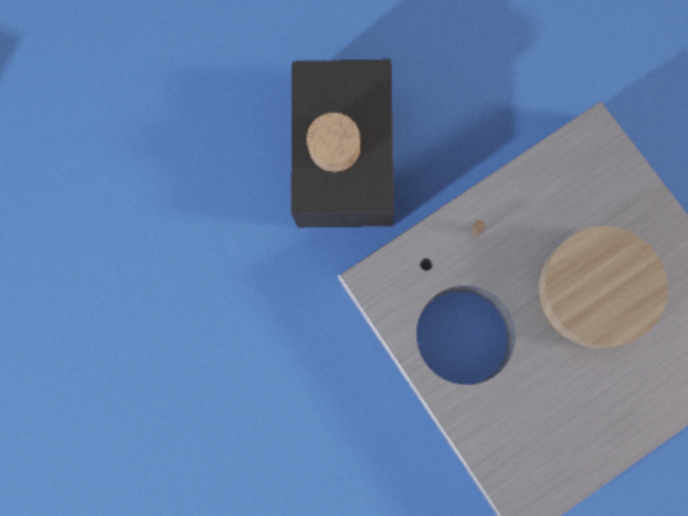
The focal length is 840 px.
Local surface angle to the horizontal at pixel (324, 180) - 0 deg
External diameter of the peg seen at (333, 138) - 0.8 inches
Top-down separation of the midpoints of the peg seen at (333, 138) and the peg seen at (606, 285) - 4.5 inches
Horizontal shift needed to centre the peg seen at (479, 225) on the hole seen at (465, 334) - 1.6 inches
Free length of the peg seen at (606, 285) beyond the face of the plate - 0.6 inches
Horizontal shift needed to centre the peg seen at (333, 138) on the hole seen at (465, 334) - 3.4 inches
